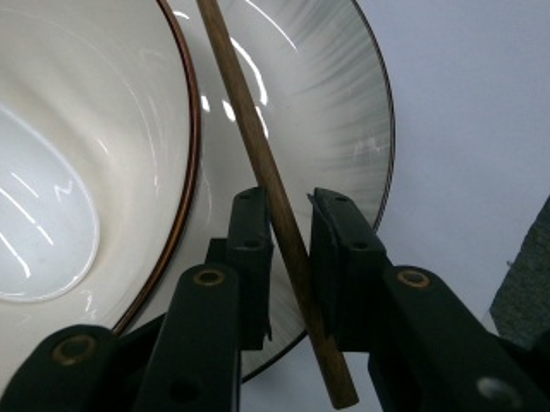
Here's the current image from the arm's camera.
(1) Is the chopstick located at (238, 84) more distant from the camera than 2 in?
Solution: yes
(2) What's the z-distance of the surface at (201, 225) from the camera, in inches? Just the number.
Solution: 5
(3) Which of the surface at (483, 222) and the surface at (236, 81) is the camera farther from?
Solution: surface at (483, 222)
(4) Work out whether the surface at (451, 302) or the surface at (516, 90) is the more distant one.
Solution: surface at (516, 90)
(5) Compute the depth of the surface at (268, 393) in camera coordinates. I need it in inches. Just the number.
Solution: 5
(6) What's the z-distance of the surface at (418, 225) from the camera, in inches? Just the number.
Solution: 6
